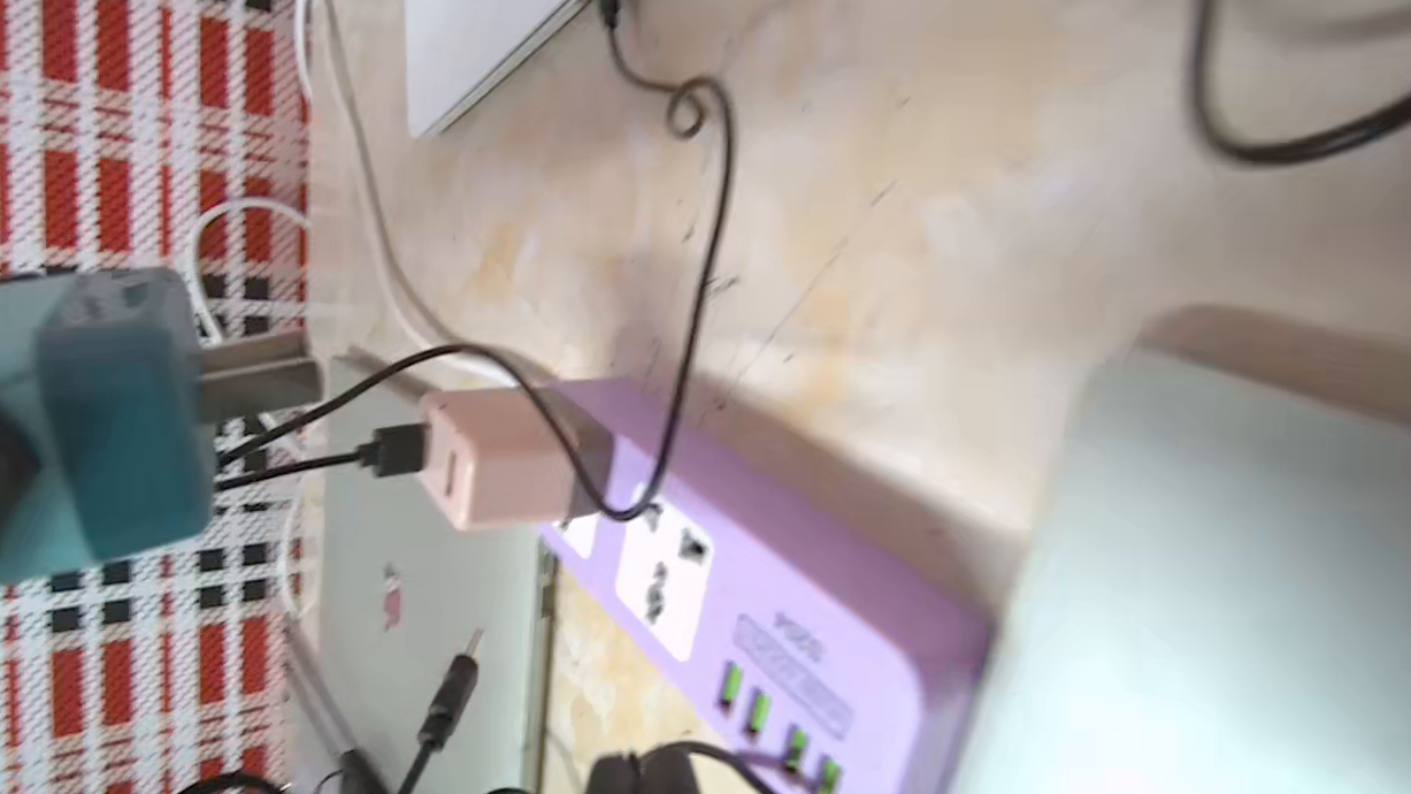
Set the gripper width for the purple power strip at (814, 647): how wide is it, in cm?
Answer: roughly 5.7 cm
